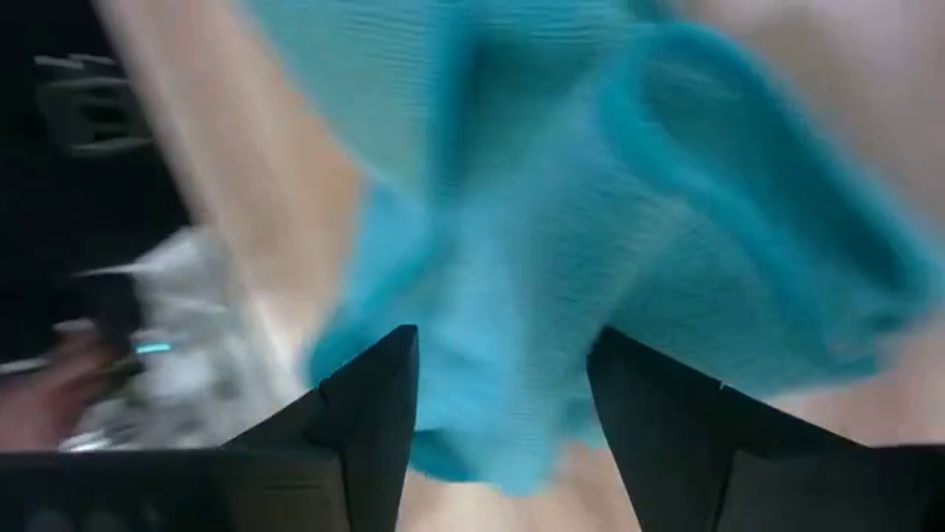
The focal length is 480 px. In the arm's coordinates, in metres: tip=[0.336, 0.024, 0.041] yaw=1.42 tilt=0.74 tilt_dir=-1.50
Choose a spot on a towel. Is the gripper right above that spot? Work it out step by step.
Towel: pixel (612, 183)
Going straight down, the gripper lands at: (619, 267)
Gap right in the picture ≈ 0.006 m
Gap up in the picture ≈ 0.034 m
Picture right, in the arm's axes = (cos(yaw), sin(yaw)) = (cos(1.42), sin(1.42)) = (0.150, 0.989)
Picture up, in the arm's axes = (-sin(yaw), cos(yaw)) = (-0.989, 0.150)
Move = gap right * picture right + gap up * picture up = 0.006 * (0.150, 0.989) + 0.034 * (-0.989, 0.150) = (-0.033, 0.011) m
Target = tip + move = (0.336, 0.024) + (-0.033, 0.011) = (0.303, 0.035) m
Length of the move = sqrt((-0.033)^2 + 0.011^2) = 0.035 m
Lined up (within 0.02 m)? 0.035 >= 0.02, so no
